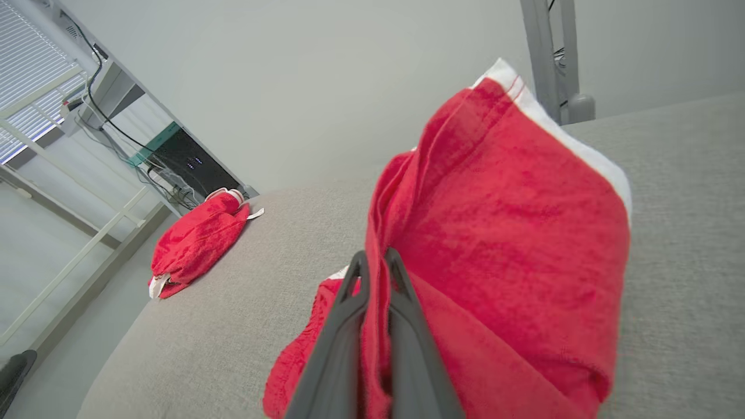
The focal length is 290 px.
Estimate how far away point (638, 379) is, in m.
0.126
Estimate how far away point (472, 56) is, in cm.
48.6
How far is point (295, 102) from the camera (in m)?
0.695
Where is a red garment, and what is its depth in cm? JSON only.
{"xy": [202, 234], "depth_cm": 43.1}
